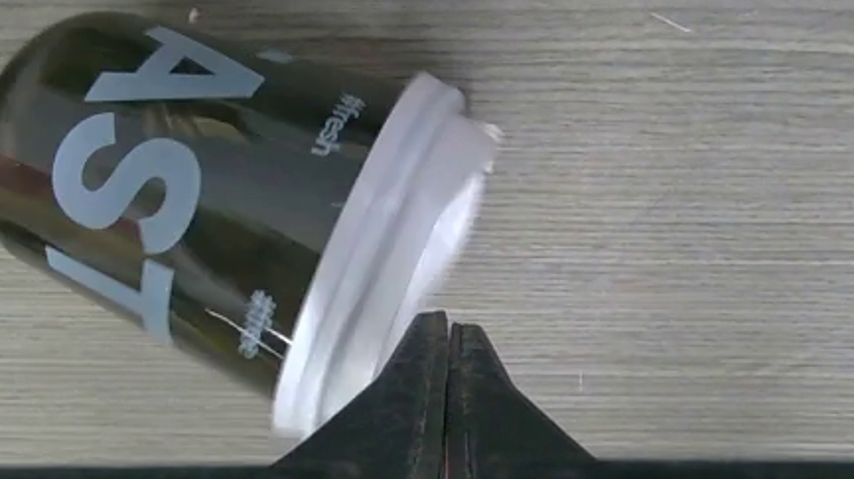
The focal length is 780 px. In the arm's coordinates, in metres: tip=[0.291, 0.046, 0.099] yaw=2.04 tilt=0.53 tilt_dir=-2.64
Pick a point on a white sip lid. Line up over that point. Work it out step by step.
White sip lid: at (411, 207)
Where the gripper would land: (456, 208)
Gap right in the picture ≈ -0.007 m
Gap up in the picture ≈ 0.025 m
Picture right, in the arm's axes = (cos(yaw), sin(yaw)) = (cos(2.04), sin(2.04)) = (-0.452, 0.892)
Picture up, in the arm's axes = (-sin(yaw), cos(yaw)) = (-0.892, -0.452)
Move = gap right × picture right + gap up × picture up = -0.007 × (-0.452, 0.892) + 0.025 × (-0.892, -0.452) = (-0.019, -0.018) m
New position = tip + move = (0.291, 0.046) + (-0.019, -0.018) = (0.272, 0.028) m
Length of the move = √((-0.019)² + (-0.018)²) = 0.026 m
Already lined up (within 0.02 m)? 0.026 ≥ 0.02, so no
